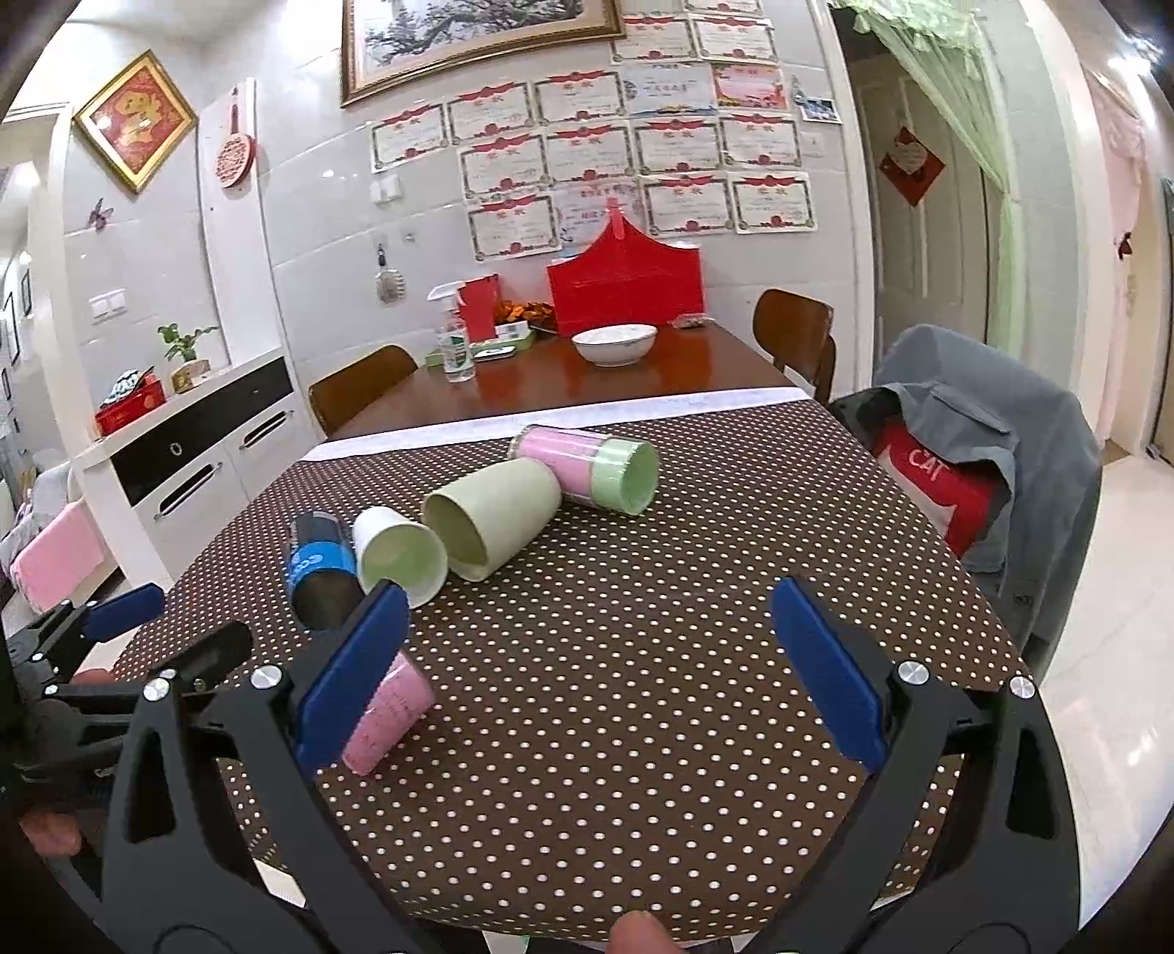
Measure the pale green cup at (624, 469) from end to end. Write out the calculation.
Real size ~ 6.1 cm
Opposite edges: (619, 511), (629, 440)
Apparent size = sqrt((629 - 619)**2 + (511 - 440)**2) = 72 px
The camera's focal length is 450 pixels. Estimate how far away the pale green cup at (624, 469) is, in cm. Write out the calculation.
Depth = focal length * real size / apparent size = 450 * 6.1 / 72 = 38.1 cm
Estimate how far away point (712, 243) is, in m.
1.270
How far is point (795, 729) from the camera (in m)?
0.195
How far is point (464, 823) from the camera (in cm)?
16.9
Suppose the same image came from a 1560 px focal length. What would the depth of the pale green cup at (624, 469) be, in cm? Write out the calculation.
Depth = focal length * real size / apparent size = 1560 * 6.1 / 72 = 132.2 cm
